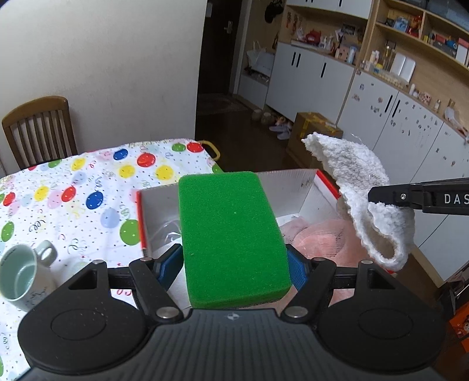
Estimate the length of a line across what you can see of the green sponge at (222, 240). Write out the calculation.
True size ≈ 6.0 cm
Edges: (182, 245), (280, 234)
Size in the image = sqrt((280 - 182)^2 + (245 - 234)^2) = 99 px
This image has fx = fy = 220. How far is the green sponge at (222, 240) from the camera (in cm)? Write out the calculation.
Distance from the camera = focal length * true size / size in the image = 220 * 6.0 / 99 = 13.3 cm
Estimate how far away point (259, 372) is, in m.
0.036
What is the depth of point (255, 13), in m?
2.006
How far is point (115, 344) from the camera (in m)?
0.039
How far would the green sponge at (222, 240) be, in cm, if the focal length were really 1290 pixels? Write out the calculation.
Distance from the camera = focal length * true size / size in the image = 1290 * 6.0 / 99 = 78.2 cm
